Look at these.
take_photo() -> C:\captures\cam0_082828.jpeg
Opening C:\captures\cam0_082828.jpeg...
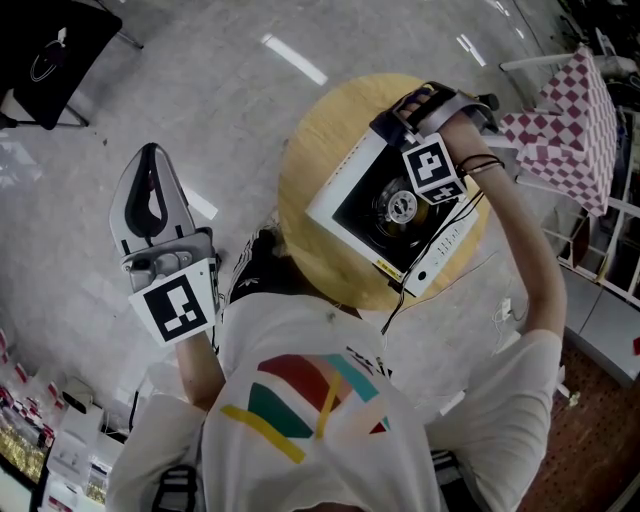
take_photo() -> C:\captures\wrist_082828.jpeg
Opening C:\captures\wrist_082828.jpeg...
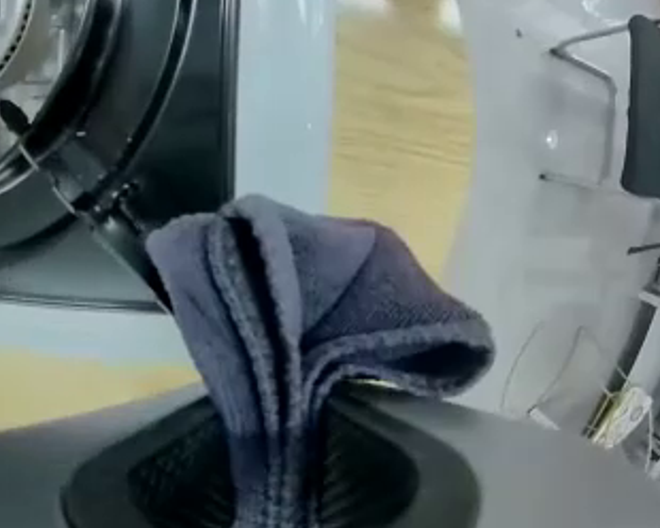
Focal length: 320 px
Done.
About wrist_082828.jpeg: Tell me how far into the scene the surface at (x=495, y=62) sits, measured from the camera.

0.912 metres

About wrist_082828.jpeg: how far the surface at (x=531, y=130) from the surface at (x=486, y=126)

0.216 metres

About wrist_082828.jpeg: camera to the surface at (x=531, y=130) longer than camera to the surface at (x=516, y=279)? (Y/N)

N

